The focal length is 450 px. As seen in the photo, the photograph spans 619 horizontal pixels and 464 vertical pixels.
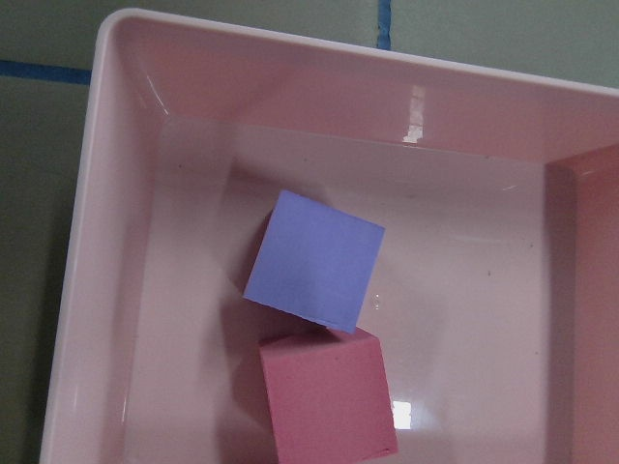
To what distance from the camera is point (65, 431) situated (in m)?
0.184

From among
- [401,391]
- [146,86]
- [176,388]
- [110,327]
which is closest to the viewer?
[110,327]

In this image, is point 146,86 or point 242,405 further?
point 242,405

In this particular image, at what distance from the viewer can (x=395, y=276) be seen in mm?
308

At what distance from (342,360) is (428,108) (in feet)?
0.495

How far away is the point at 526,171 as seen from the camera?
1.091ft

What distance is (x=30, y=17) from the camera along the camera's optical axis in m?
0.287

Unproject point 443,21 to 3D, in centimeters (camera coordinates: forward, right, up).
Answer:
(33.6, 10.0, 16.0)

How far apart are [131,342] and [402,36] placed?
0.918 ft

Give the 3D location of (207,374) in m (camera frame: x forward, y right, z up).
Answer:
(0.282, -0.064, -0.088)

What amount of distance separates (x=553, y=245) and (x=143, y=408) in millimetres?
303

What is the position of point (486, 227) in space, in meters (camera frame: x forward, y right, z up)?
(0.323, 0.127, 0.005)

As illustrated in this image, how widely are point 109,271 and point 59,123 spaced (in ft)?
0.408

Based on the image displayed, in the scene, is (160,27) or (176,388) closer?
(160,27)

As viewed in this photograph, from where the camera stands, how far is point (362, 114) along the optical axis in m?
0.276

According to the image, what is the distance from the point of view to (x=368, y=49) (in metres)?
0.213

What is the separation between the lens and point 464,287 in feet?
1.035

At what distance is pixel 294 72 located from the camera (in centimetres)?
23.1

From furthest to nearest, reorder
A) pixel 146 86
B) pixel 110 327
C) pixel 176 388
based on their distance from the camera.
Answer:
pixel 176 388, pixel 146 86, pixel 110 327

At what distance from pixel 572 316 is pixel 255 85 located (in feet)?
0.902

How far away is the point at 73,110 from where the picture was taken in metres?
0.286

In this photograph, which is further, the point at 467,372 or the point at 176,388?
the point at 467,372

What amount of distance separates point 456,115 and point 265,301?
156mm
